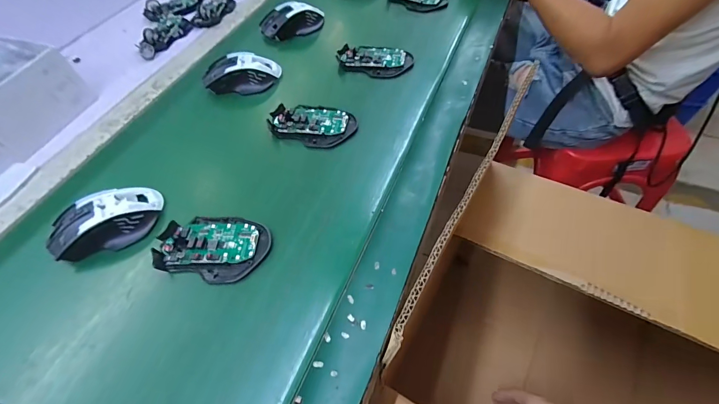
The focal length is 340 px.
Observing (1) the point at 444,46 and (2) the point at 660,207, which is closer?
(1) the point at 444,46

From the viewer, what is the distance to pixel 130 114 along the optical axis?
507 millimetres

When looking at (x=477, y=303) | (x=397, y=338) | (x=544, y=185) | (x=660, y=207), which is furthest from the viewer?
(x=660, y=207)

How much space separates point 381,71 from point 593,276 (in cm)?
38.9

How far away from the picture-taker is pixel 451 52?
21.21 inches

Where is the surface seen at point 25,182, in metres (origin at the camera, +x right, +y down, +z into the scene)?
(-0.431, -0.026, 0.445)

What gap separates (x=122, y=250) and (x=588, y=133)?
33.17 inches

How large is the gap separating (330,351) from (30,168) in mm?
475

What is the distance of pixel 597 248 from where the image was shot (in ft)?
1.41

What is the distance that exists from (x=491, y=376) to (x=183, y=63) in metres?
0.71

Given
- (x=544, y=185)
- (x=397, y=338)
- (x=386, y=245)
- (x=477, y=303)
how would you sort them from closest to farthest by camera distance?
(x=397, y=338)
(x=386, y=245)
(x=544, y=185)
(x=477, y=303)

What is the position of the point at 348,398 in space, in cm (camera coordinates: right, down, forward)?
(-0.9, 15.5, 27.2)

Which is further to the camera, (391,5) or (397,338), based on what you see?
(391,5)

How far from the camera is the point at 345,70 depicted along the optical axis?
0.53 m

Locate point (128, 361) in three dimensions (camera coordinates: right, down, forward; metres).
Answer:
(-0.279, 0.192, 0.416)

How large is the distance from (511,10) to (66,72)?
874mm

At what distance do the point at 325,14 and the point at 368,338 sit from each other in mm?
571

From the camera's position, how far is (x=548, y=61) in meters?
0.73

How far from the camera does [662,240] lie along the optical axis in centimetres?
41.4

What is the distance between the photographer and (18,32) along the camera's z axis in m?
0.94

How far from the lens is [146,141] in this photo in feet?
1.59

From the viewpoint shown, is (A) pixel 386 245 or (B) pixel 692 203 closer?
(A) pixel 386 245

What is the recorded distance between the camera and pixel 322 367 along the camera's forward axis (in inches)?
11.23
